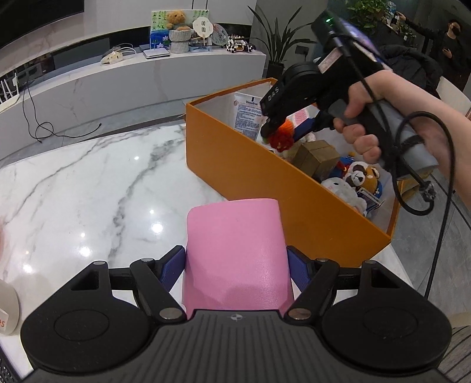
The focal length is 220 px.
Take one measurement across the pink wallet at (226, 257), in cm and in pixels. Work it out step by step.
Actual size ~ 5.6 cm
Opposite edges: (186, 259), (287, 256)
Size in the image = sqrt((287 - 186)**2 + (259 - 256)**2) = 101 px
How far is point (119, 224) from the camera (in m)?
0.258
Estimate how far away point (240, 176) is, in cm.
26.6
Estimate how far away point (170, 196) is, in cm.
30.2
